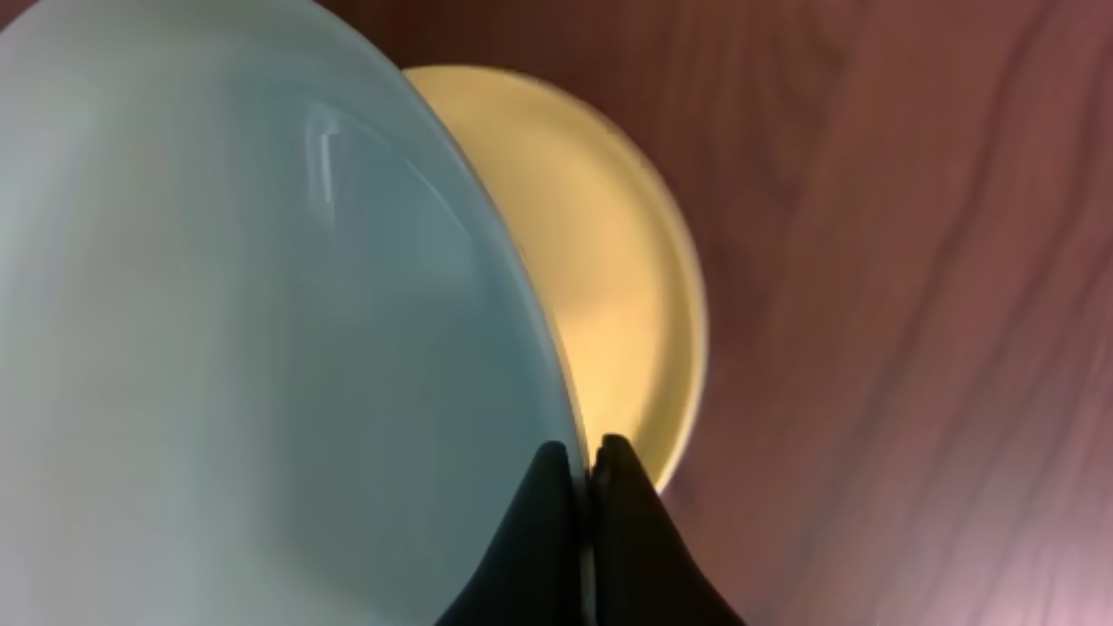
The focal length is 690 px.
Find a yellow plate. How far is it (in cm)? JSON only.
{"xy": [616, 267], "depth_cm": 24.2}
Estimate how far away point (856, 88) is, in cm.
23.7
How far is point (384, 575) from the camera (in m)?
0.124
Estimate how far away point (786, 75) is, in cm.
24.2
